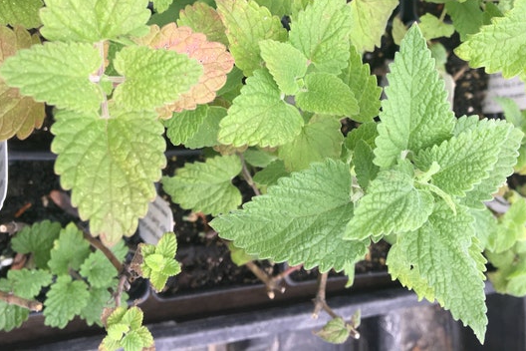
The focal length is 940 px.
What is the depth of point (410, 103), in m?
0.412
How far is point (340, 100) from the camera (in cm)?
42.9
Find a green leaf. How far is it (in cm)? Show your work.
Location: (299, 219)
Edge pixels: (219, 233), (353, 209)
Apparent span = sqrt((353 - 219)^2 + (233 - 209)^2) = 136 px
True span: about 5.9 cm
Depth = focal length * true span / apparent span = 940 * 5.9 / 136 = 40.8 cm
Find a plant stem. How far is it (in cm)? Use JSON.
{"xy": [9, 296], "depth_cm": 48.2}
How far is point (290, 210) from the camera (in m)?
0.408
